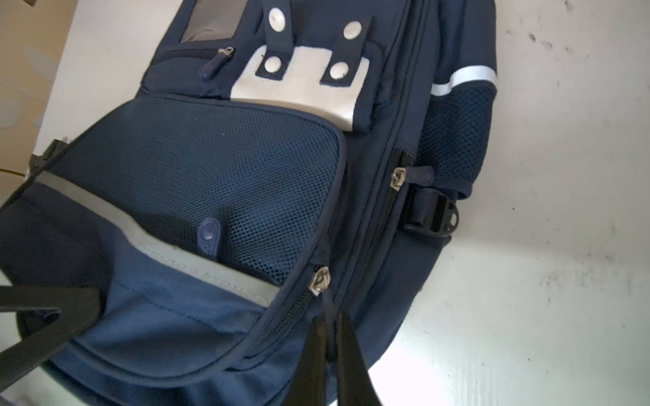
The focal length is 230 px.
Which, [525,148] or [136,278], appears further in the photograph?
[525,148]

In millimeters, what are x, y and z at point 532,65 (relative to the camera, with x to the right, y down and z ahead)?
(180, -111, 205)

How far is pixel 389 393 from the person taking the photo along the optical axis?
19.6cm

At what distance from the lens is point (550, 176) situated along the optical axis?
0.187 metres

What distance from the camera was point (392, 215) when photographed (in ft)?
0.512

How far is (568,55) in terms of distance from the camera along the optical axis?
198 millimetres

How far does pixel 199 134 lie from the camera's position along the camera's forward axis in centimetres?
16.0

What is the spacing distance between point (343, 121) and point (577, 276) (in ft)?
0.681

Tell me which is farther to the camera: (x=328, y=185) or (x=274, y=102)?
(x=274, y=102)

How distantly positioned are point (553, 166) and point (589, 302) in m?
0.100

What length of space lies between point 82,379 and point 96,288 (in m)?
0.049

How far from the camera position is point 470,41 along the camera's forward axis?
17.6 cm

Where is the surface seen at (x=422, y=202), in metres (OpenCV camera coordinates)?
(0.064, 0.004, 0.161)

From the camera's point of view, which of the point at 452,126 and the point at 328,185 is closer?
the point at 328,185

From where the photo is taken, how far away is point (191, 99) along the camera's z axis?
0.178 metres

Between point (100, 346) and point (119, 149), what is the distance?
0.133 m

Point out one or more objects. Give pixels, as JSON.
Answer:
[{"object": "mesh pocket", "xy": [210, 168]}]

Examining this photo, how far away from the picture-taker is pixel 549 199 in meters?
0.185
